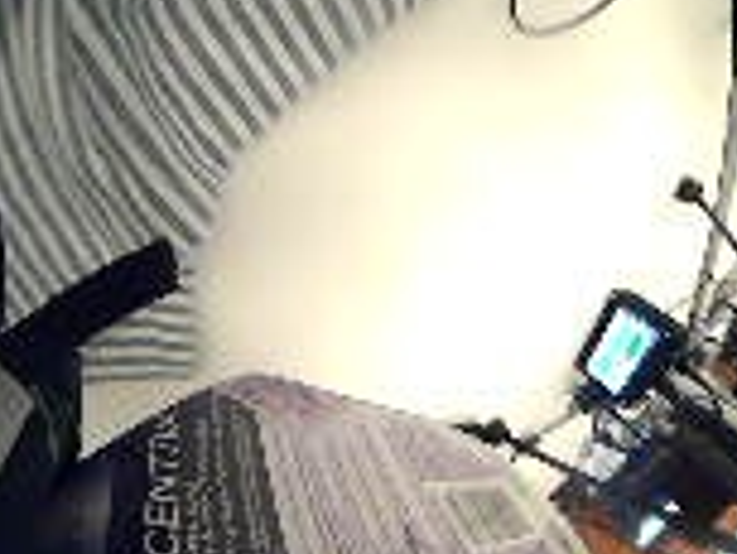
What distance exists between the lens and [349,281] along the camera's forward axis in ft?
0.801

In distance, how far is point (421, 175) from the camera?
0.228 meters

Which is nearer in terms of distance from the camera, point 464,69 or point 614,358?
point 464,69

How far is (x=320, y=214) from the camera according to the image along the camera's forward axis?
0.216 m

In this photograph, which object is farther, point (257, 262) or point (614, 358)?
point (614, 358)

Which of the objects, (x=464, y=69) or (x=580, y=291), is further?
(x=580, y=291)

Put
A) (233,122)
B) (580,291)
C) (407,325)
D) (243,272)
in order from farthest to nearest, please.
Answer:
(580,291), (407,325), (243,272), (233,122)

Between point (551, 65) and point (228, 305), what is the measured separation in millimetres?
257

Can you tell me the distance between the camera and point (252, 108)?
169 millimetres

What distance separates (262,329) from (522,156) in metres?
0.211

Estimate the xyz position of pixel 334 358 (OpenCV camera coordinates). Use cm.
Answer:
(-2.6, 5.7, 26.5)

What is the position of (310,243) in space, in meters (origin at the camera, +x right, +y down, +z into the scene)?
(-0.034, -0.020, 0.222)

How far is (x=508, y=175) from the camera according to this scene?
0.252 m

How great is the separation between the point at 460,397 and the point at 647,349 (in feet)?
0.799

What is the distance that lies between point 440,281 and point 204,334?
163 millimetres

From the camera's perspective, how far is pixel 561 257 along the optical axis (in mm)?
315

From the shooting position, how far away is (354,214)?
0.736 ft

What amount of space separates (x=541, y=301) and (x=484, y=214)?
5.26 inches

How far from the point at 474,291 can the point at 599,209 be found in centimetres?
15.3

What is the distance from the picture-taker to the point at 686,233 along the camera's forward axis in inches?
15.97

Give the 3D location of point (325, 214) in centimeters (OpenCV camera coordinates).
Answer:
(-2.5, -3.5, 21.7)

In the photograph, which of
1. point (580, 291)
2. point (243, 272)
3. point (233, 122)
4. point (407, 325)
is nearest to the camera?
point (233, 122)

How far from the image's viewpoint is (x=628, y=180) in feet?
0.978
